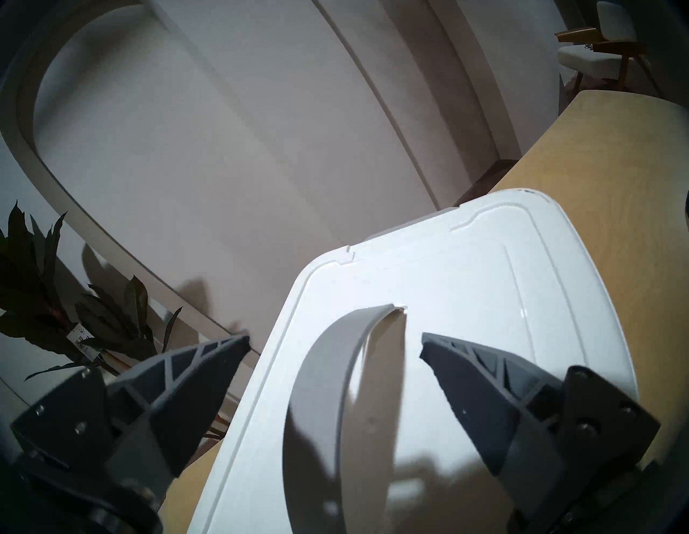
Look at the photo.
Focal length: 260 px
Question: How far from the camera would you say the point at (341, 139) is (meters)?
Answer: 1.114 m

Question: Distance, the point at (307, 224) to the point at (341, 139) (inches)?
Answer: 17.5 in

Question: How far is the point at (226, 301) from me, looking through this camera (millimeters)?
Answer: 1320 mm

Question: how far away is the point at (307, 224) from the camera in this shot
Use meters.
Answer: 1.349 m

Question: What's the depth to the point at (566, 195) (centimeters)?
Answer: 32.3 cm

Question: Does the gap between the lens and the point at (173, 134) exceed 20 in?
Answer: yes

